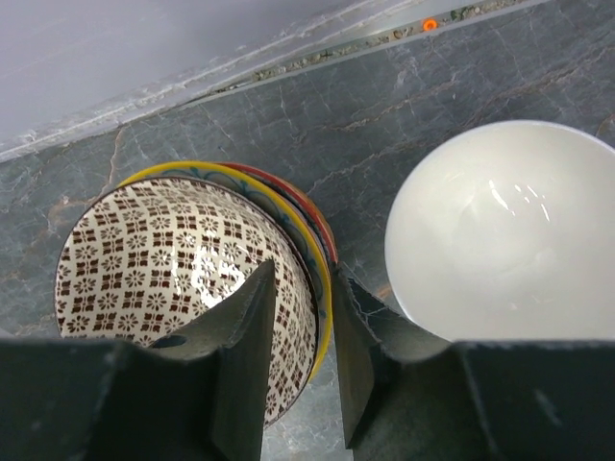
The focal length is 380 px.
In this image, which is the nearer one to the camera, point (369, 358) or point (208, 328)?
point (369, 358)

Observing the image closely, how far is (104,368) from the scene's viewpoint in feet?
0.108

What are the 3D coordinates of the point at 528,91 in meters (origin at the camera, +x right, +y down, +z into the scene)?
(0.133, -0.084, 0.223)

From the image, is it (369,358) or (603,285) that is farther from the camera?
(603,285)

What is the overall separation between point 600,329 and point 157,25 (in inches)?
10.24

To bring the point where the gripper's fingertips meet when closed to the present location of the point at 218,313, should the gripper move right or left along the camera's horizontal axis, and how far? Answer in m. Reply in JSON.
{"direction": "left", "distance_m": 0.020}

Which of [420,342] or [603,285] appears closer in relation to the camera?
[420,342]

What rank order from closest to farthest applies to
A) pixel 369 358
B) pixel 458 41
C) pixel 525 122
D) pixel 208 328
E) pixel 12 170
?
pixel 369 358, pixel 208 328, pixel 525 122, pixel 458 41, pixel 12 170

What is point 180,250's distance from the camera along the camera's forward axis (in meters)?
0.178

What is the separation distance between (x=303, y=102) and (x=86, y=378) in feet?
0.790

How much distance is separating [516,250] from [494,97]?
0.313 feet

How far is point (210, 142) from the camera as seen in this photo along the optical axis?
266mm

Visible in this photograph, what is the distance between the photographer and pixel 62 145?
292 millimetres

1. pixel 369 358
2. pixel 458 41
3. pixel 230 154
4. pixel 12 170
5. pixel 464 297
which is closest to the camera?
pixel 369 358

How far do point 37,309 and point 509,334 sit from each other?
34.9 centimetres

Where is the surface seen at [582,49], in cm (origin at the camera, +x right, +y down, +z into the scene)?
(16.0, -10.6, 21.6)

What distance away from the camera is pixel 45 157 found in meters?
0.296

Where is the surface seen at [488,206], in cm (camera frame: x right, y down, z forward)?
(9.9, -1.3, 20.3)

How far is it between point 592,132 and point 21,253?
0.421 m

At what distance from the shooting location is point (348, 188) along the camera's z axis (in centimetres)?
24.9

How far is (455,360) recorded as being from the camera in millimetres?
35

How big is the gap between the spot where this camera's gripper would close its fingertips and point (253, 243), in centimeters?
3.3

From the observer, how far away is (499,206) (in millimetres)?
201

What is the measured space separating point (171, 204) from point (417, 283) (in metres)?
0.124

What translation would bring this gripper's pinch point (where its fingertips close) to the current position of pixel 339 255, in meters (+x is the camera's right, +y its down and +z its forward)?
(0.024, 0.000, 0.104)

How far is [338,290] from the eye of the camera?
11.5 centimetres

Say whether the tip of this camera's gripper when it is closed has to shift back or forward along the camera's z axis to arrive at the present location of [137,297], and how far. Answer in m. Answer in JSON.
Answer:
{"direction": "forward", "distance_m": 0.028}
